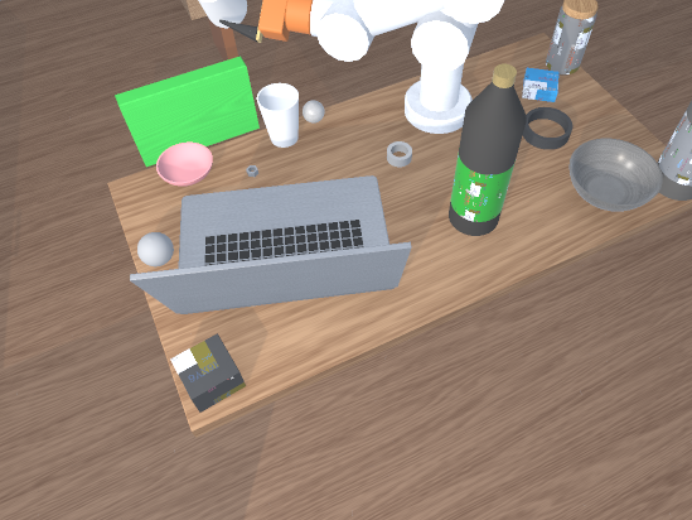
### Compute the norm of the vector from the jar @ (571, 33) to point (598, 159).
About 0.9 ft

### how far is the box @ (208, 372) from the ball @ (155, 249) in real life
About 0.8 ft

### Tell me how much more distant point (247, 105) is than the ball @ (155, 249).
About 4.5 ft

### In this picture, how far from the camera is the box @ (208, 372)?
About 2.8 ft

